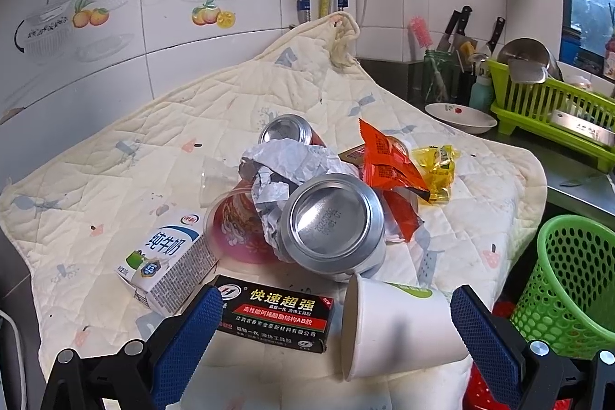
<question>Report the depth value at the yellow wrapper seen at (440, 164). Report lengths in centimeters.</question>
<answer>Approximately 33.5 centimetres.</answer>
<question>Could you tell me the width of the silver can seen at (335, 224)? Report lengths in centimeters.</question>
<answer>Approximately 6.5 centimetres.</answer>
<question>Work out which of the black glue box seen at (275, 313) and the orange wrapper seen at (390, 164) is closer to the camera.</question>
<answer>The black glue box.</answer>
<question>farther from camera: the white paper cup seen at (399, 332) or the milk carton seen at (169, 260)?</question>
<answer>The milk carton.</answer>
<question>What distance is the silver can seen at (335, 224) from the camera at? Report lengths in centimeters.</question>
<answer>Approximately 16.8 centimetres.</answer>
